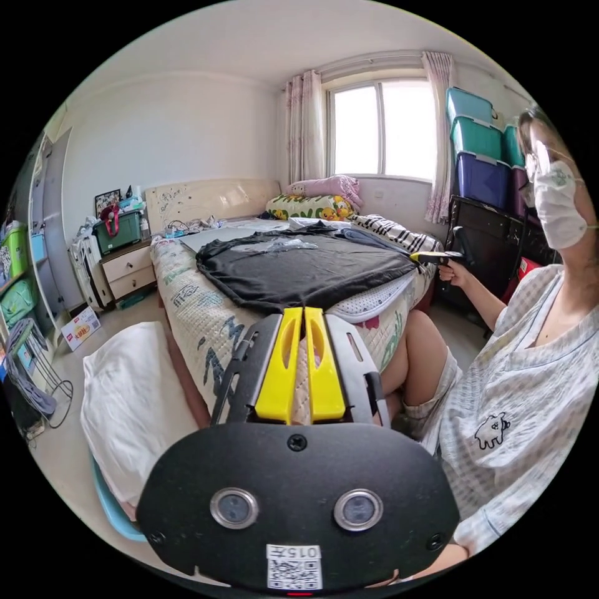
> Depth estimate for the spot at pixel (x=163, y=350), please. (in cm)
Approx. 32.6 cm
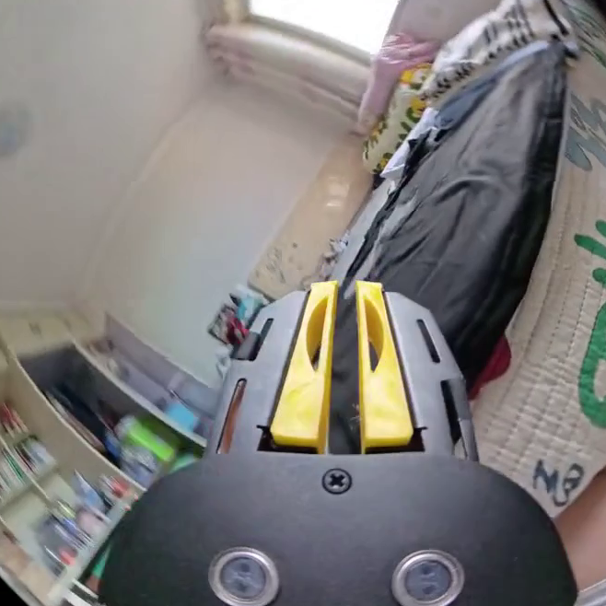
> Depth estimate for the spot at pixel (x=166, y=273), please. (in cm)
Approx. 292.0 cm
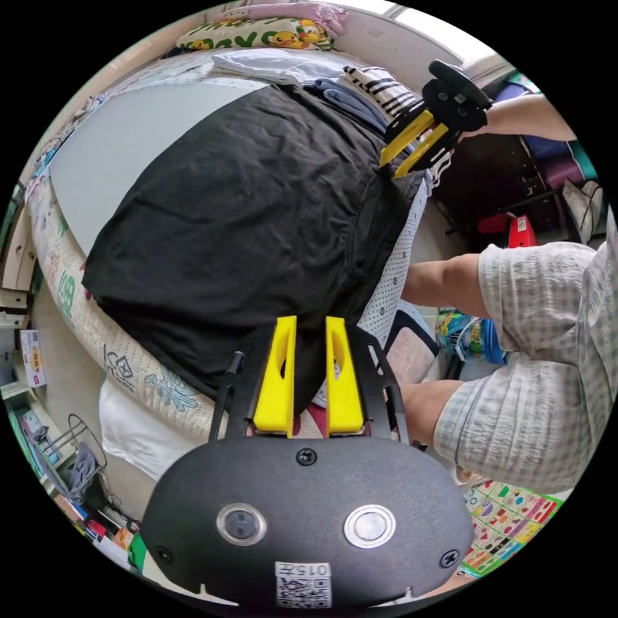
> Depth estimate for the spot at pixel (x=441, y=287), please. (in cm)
Approx. 45.2 cm
